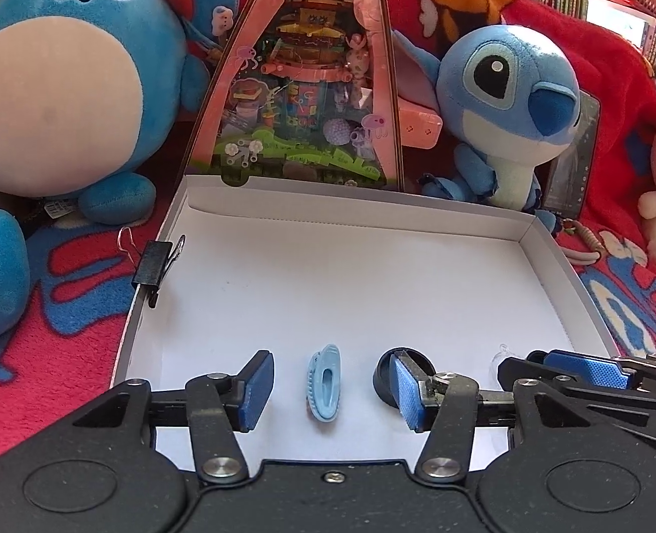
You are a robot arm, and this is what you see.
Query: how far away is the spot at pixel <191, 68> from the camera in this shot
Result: The camera's distance to the spot at pixel <191, 68> comes out to 8.8 inches.
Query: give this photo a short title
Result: gripper over a white tray
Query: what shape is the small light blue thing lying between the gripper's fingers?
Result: it's a long oval with a narrow slot in the middle.
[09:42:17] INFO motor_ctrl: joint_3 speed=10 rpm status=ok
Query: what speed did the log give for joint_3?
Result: the log gives joint_3 a speed of 10 rpm.
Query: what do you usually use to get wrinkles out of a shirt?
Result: an iron
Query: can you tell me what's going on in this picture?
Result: a black gripper with blue pads reaches over a shallow white box holding a few small items, with plush toys and a colourful toy package behind it on a red and blue blanket.
